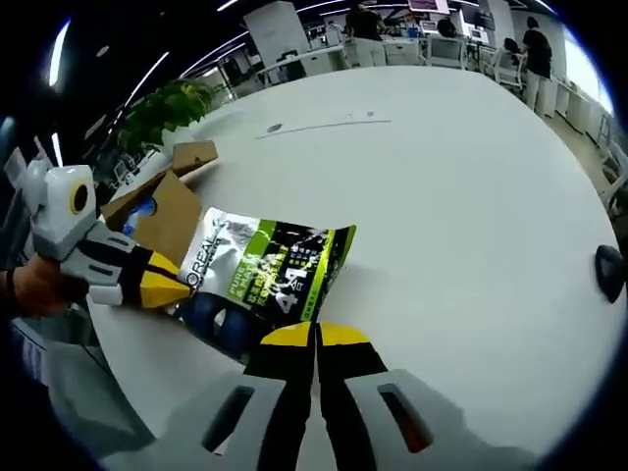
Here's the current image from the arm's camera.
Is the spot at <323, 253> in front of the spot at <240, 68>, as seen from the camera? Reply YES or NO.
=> YES.
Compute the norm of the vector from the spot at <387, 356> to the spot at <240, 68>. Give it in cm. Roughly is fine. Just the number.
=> 624
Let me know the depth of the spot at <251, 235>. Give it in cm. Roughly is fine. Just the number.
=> 17
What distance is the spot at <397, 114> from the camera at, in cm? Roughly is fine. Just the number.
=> 32
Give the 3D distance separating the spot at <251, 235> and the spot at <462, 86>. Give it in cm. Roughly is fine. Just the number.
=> 66
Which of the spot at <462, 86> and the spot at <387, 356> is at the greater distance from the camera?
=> spot at <462, 86>
